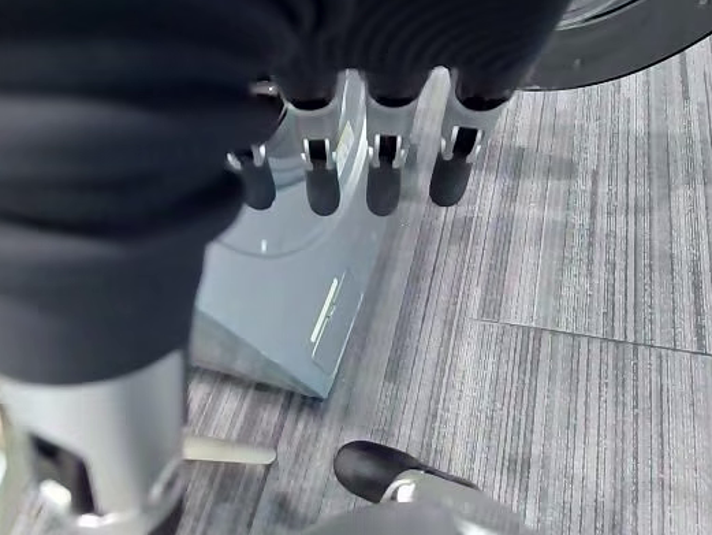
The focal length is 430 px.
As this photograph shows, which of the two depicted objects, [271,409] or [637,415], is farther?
[271,409]

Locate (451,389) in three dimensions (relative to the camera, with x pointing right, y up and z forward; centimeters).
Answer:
(13.0, -16.6, 56.2)

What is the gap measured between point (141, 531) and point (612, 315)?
607 millimetres

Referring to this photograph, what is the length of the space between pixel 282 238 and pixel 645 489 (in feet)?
1.602

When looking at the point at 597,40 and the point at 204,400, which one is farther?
the point at 204,400

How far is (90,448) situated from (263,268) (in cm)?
33.9

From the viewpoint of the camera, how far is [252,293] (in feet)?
1.304

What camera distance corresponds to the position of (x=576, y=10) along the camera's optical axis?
16.30 inches

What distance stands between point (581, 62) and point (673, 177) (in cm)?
30.8

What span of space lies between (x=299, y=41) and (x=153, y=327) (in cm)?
5.0

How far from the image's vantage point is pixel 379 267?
2.294 ft

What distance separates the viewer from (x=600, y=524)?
1.466ft

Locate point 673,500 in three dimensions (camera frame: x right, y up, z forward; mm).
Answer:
(352, -258, 439)

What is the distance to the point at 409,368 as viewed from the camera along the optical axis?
592mm

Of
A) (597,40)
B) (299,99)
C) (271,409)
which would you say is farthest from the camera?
(271,409)

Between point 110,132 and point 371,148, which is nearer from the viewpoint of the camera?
point 110,132

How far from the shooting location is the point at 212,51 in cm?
5.7

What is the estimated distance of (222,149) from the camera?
6.5 centimetres

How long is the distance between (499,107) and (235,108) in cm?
8.1

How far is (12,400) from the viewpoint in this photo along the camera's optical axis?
0.224 feet

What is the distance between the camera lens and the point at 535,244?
0.640 metres

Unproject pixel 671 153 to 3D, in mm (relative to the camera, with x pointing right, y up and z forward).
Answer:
(493, 177, 656)

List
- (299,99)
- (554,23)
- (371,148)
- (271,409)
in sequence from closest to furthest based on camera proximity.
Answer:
1. (554,23)
2. (299,99)
3. (371,148)
4. (271,409)
